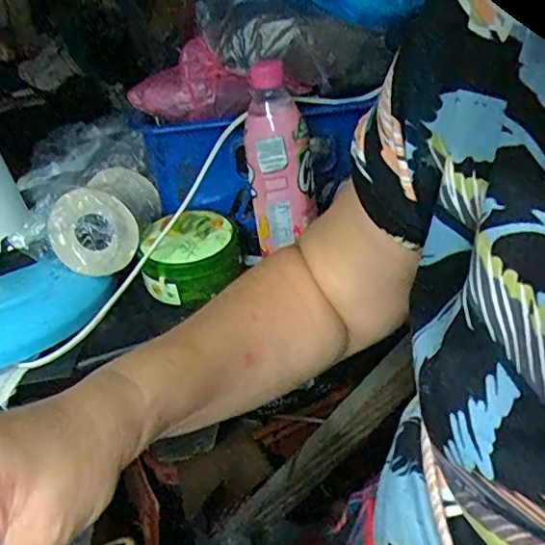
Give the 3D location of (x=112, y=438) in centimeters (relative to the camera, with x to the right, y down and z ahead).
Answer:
(-6.7, 7.0, 23.5)

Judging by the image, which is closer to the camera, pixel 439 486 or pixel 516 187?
pixel 516 187

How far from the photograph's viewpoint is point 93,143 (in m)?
0.62

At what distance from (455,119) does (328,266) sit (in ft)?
0.47

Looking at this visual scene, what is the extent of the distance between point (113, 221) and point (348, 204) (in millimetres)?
271

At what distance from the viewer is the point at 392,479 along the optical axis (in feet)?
1.00

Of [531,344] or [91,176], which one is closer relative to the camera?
[531,344]

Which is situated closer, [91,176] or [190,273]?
[190,273]

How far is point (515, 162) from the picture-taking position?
209mm

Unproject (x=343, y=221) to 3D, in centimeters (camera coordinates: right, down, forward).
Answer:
(4.4, -3.1, 34.5)

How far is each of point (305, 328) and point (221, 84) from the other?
1.145 feet

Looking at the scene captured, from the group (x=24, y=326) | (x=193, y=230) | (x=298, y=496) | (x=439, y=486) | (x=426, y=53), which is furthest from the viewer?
(x=298, y=496)

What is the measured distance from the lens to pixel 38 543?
0.20 meters

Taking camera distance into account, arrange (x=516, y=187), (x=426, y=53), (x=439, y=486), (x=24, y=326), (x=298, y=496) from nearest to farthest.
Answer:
1. (x=516, y=187)
2. (x=426, y=53)
3. (x=439, y=486)
4. (x=24, y=326)
5. (x=298, y=496)

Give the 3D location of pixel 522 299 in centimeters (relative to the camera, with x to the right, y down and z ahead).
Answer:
(9.5, 1.0, 21.3)

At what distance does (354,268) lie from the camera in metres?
0.33

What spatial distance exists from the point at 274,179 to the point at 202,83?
0.501ft

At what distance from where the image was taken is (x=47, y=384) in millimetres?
499

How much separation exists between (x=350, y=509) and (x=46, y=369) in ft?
0.94

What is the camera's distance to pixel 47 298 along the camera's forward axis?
530mm

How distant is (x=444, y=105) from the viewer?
23.5 cm

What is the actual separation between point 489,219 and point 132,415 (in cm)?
17.2

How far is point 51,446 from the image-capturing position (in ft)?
0.70
